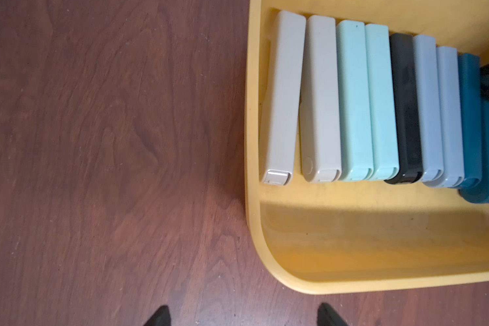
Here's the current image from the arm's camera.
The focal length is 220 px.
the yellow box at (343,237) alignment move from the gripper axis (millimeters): right 103, down 66
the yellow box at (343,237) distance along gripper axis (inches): 5
